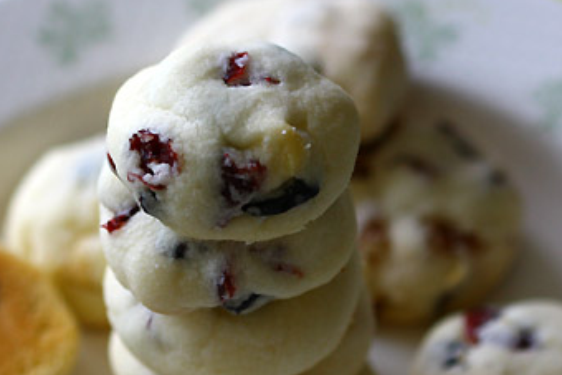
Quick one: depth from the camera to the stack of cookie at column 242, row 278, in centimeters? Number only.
23.8
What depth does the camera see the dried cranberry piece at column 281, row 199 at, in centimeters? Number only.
22.6
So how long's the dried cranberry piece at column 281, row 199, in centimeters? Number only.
1.1
